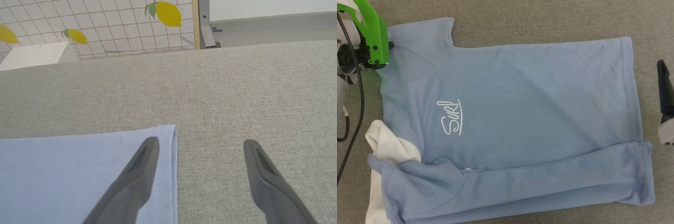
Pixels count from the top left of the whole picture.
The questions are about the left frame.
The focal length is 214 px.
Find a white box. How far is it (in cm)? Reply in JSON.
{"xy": [32, 55], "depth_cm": 66.7}
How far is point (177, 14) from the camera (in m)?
0.639
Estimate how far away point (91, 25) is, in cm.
65.6
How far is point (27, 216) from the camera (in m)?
0.161
